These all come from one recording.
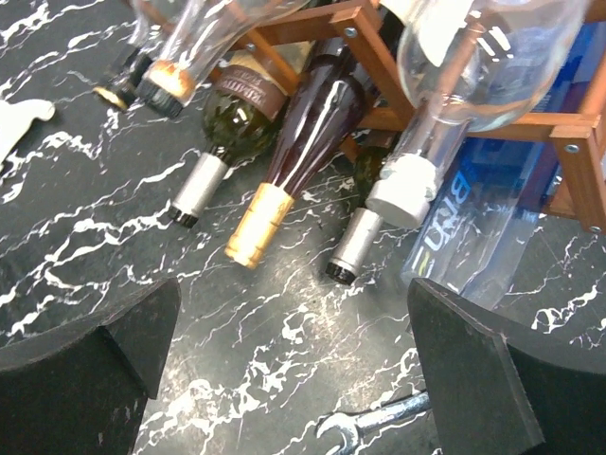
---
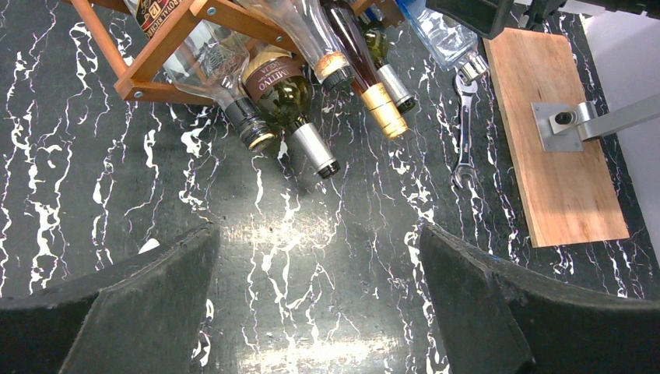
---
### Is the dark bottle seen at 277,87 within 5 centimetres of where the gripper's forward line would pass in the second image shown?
no

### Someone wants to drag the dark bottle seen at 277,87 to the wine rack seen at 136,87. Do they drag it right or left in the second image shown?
left

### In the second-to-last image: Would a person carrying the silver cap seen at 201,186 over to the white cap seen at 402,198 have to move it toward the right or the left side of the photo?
right

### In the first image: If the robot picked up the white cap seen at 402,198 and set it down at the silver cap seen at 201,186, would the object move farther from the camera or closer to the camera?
farther

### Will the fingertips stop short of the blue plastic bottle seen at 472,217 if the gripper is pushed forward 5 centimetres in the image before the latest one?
yes

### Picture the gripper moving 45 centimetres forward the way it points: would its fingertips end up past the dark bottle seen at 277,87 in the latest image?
yes

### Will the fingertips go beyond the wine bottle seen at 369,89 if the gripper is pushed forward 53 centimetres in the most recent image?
yes

